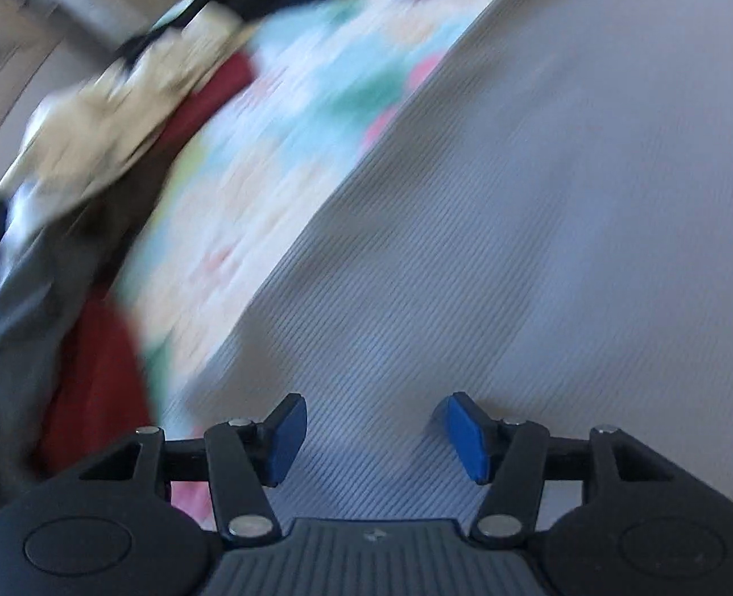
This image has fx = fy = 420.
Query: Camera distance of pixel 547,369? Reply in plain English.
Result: About 15 cm from the camera.
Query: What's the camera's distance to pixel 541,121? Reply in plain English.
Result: Somewhere near 18 cm.
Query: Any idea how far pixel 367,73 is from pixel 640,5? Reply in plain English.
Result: I'd say 20 cm.
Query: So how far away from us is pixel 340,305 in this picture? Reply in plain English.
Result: The depth is 19 cm.
